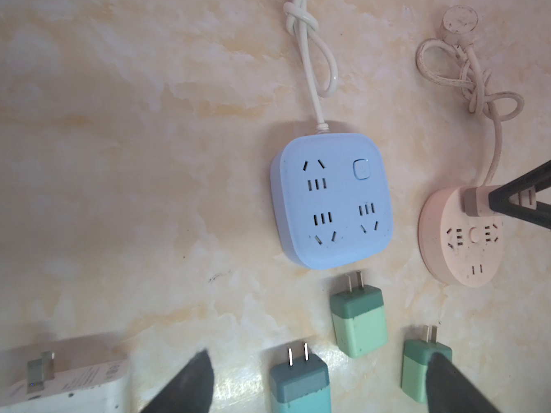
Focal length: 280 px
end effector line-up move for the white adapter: Left 13 centimeters, down 5 centimeters
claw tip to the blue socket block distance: 14 centimeters
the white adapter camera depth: 14 centimeters
